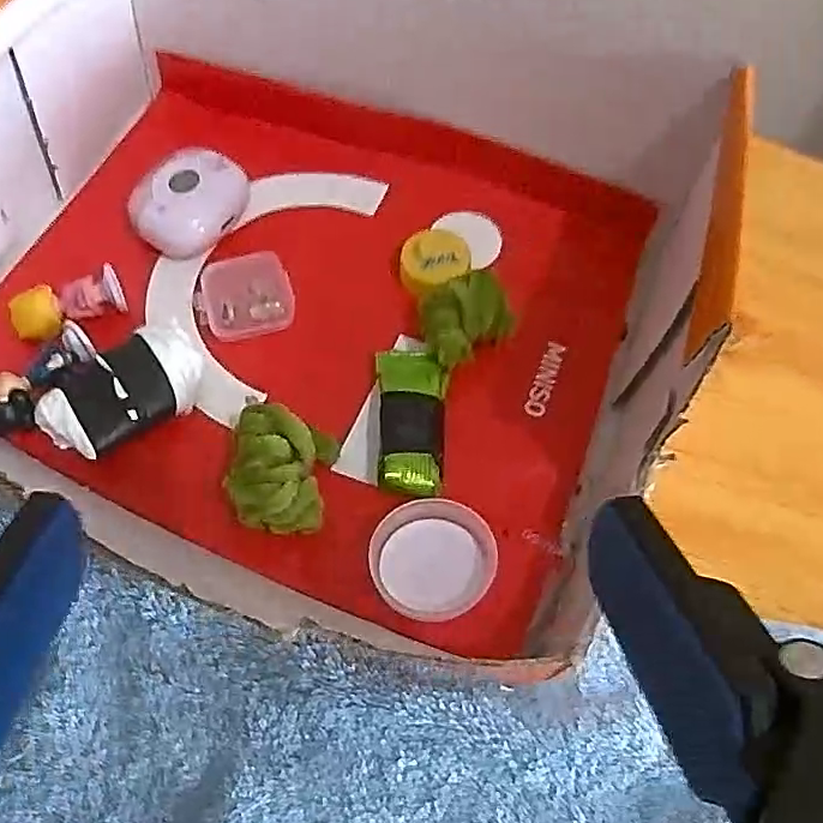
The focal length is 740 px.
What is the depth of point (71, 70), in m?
0.308
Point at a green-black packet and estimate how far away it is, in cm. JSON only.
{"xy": [410, 420], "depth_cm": 24.8}
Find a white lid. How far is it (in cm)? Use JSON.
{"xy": [434, 562], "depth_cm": 21.5}
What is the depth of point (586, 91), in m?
0.268
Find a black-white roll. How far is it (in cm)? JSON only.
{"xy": [122, 394], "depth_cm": 24.9}
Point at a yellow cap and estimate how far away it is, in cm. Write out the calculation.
Location: (434, 264)
Edges: (398, 273), (466, 242)
Span in the image = √((466 − 398)² + (273 − 242)²) = 75 px
Actual span ≈ 3.1 cm
Distance from the camera = focal length × actual span ÷ span in the image = 740 × 3.1 ÷ 75 = 30.6 cm
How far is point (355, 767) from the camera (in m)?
0.191
